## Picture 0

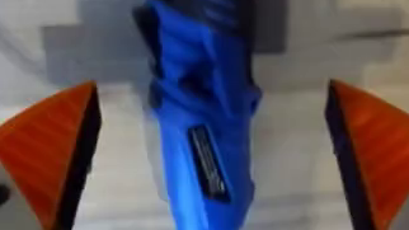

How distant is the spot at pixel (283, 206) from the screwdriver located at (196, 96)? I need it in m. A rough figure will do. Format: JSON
{"value_m": 0.14}
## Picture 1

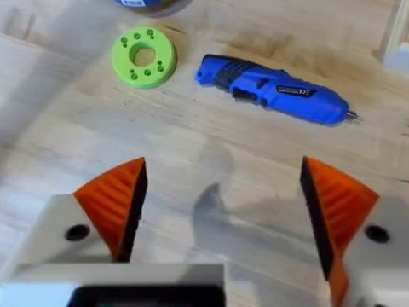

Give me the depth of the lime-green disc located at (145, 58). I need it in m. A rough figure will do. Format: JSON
{"value_m": 0.46}
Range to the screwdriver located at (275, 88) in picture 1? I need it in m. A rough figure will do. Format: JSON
{"value_m": 0.39}
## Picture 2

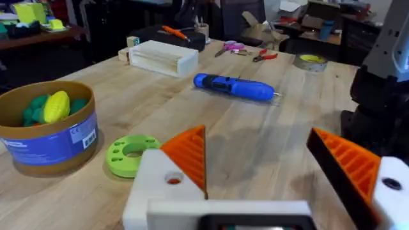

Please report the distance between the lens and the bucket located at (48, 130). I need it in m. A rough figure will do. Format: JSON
{"value_m": 0.30}
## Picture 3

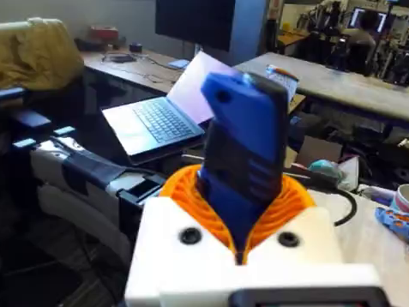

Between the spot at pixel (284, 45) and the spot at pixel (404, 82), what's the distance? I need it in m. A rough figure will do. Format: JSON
{"value_m": 1.49}
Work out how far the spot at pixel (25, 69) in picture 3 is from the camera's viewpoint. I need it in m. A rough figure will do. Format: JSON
{"value_m": 1.47}
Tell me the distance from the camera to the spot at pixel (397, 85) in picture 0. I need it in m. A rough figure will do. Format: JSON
{"value_m": 0.28}
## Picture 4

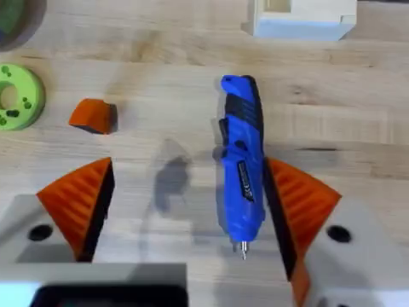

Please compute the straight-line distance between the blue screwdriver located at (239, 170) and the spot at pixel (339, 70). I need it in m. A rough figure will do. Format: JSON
{"value_m": 0.20}
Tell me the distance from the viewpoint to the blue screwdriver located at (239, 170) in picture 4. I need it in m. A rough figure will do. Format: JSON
{"value_m": 0.37}
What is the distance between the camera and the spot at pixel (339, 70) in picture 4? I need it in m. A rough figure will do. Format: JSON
{"value_m": 0.43}
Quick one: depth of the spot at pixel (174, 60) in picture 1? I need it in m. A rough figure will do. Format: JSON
{"value_m": 0.45}
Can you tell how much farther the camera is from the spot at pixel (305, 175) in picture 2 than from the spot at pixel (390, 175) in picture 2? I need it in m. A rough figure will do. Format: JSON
{"value_m": 0.24}
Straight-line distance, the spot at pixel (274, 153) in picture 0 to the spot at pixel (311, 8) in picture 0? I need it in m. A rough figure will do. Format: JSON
{"value_m": 0.09}
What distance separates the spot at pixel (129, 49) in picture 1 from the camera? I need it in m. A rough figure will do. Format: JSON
{"value_m": 0.44}
